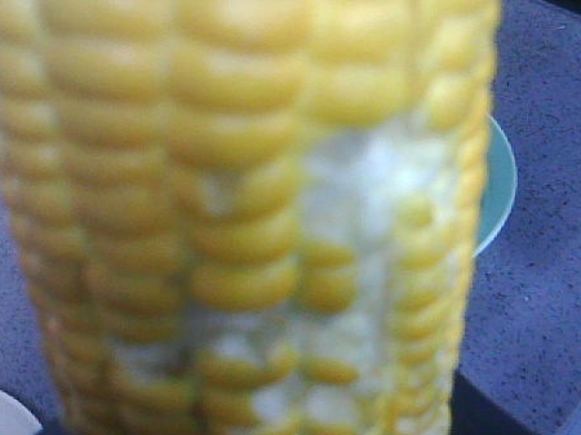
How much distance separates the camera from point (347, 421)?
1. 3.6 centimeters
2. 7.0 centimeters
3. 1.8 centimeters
2. 7.0 centimeters

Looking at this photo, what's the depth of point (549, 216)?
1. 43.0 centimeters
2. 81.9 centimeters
1. 43.0 centimeters

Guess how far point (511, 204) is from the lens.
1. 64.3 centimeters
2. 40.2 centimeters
2. 40.2 centimeters

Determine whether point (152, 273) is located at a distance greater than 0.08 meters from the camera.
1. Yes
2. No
2. No

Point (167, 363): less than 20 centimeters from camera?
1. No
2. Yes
2. Yes

